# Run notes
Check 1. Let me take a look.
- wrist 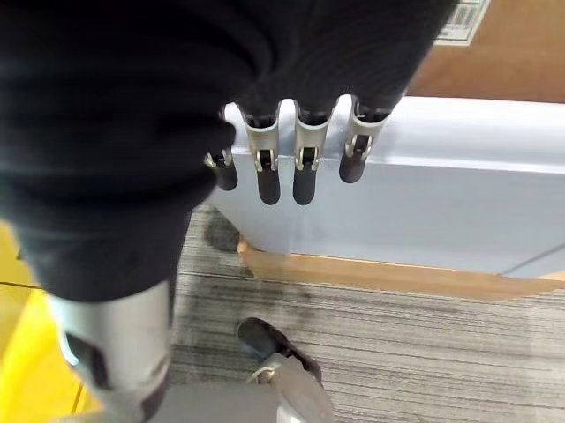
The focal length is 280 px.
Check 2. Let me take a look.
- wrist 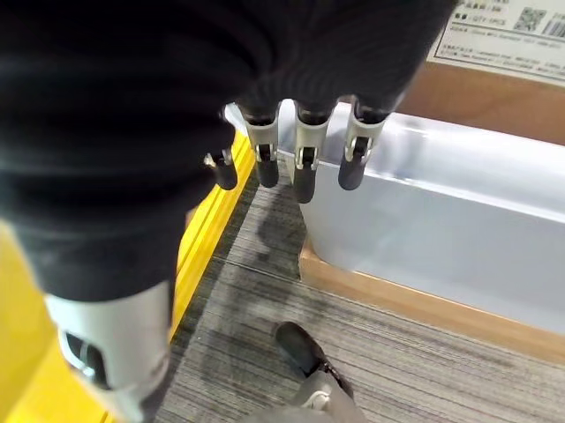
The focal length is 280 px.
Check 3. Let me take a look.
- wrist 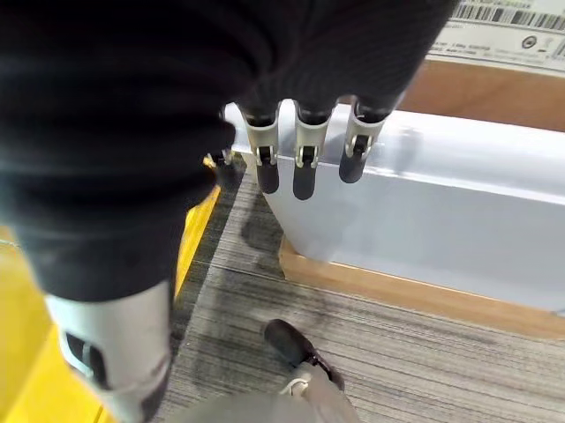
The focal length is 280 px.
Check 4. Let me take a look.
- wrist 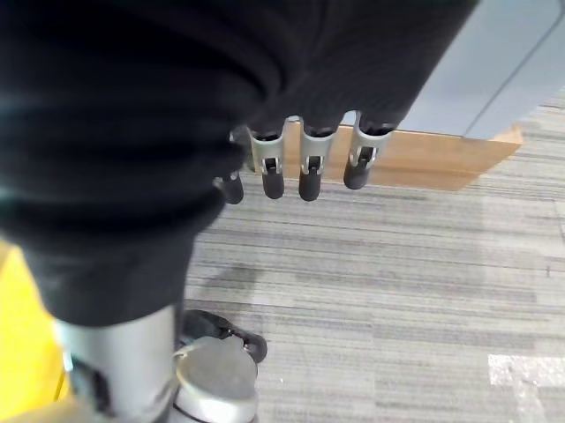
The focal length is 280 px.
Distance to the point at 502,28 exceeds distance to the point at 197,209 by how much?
0.258 m
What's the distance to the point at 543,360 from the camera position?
0.544 m
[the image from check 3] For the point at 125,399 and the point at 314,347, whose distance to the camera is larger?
the point at 314,347
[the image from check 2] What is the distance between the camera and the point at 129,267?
0.059 m
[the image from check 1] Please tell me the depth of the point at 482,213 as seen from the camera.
0.239 m
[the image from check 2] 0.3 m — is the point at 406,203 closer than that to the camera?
yep
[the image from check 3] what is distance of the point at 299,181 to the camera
0.182 m
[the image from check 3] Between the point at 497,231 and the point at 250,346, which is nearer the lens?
the point at 497,231
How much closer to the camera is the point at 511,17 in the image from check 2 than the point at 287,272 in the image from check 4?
0.439 m
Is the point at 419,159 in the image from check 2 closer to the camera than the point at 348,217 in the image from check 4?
yep
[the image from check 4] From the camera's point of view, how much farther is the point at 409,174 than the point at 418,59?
0.556 m
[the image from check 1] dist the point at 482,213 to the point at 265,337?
0.438 m
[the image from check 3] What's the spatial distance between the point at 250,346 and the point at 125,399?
0.534 m
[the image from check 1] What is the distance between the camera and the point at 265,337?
0.557 m
